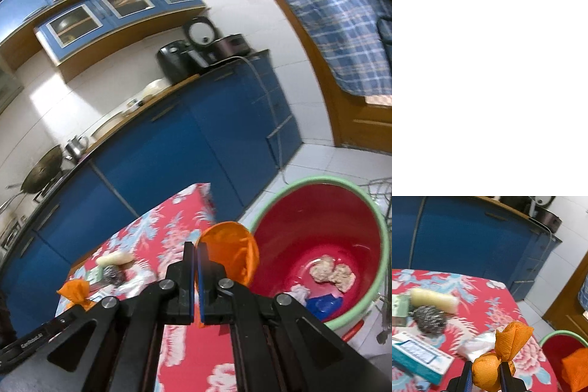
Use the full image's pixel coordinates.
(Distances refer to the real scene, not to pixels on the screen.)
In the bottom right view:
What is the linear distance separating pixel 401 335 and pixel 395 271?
0.235 metres

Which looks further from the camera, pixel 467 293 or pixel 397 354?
pixel 467 293

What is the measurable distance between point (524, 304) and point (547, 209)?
3.539 feet

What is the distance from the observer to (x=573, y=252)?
1238mm

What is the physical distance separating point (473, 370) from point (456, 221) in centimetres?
62.3

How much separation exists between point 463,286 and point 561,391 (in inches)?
13.06

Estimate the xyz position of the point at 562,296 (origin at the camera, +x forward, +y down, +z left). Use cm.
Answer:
(136.0, 0.1, -70.1)

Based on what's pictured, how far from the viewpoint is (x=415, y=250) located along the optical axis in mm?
544

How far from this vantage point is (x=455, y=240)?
2.124ft

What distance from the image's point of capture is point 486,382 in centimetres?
9.9

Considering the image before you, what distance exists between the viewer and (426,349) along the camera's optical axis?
178mm

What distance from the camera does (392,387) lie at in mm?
136

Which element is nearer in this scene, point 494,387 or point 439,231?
point 494,387

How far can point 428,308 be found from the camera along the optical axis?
22.6 centimetres

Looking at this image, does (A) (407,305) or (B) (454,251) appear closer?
(A) (407,305)

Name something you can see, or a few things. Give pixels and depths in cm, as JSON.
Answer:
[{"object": "crumpled orange napkin", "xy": [489, 374], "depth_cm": 10.0}]

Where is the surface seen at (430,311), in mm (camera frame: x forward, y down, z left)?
(223, 25, 92)

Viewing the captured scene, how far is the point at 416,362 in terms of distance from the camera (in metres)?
0.146
